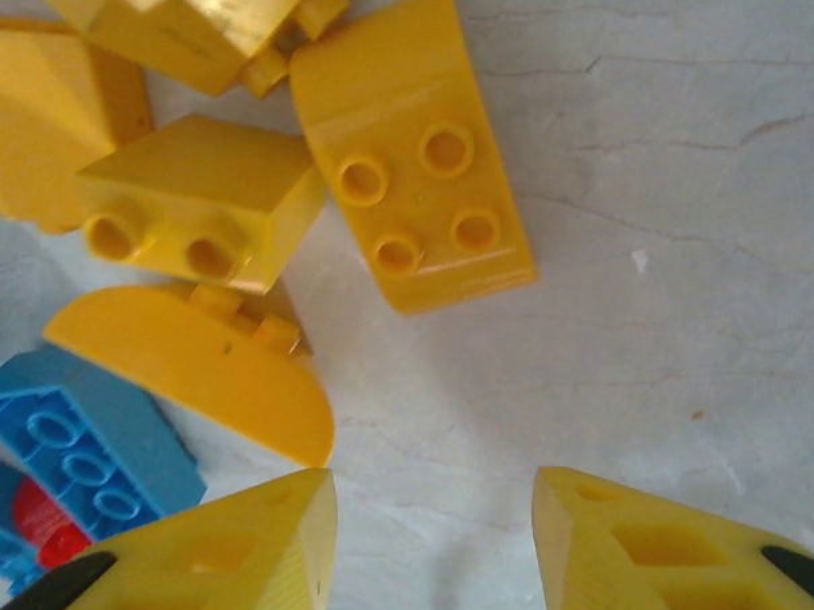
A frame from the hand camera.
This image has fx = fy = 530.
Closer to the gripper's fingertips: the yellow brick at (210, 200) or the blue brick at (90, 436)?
the yellow brick

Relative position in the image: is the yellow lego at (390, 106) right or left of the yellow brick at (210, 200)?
right

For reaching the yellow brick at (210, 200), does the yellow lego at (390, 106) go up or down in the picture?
down

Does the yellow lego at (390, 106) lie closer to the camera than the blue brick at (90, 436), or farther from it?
closer

